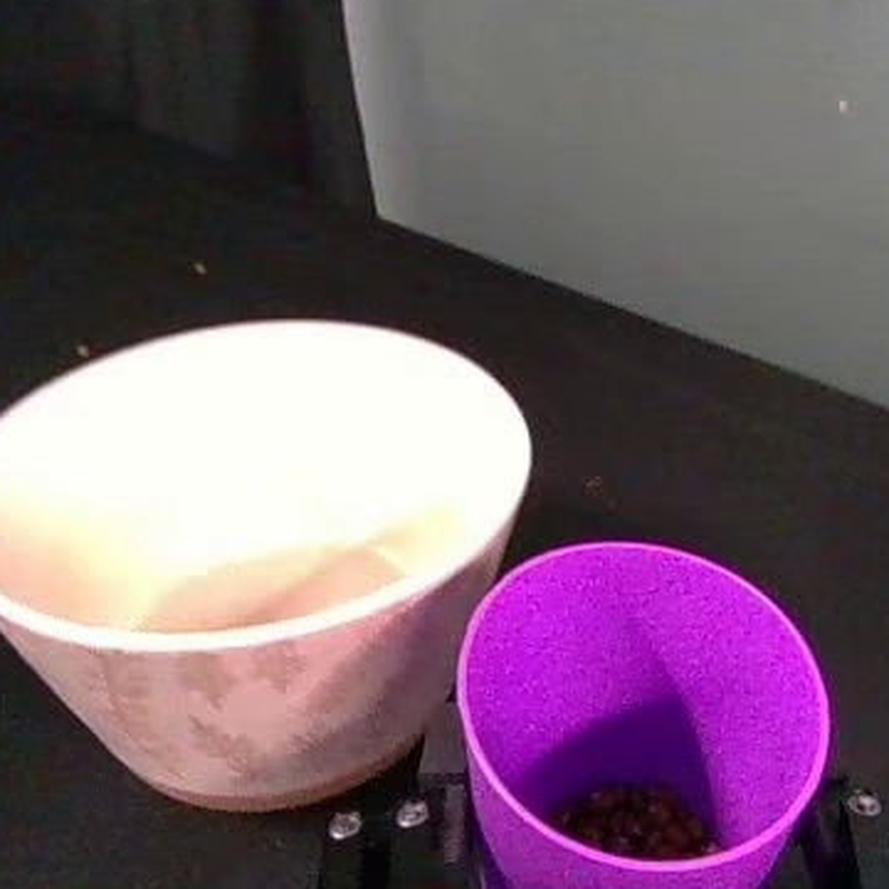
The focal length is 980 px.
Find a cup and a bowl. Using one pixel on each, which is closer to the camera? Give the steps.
Cup: at (638, 712), depth ≈ 17.0 cm
Bowl: at (245, 539), depth ≈ 29.8 cm
Depths: 17.0 < 29.8
Closer: cup
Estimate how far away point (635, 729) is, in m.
0.171
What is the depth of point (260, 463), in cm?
29.5
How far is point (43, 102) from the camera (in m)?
0.762
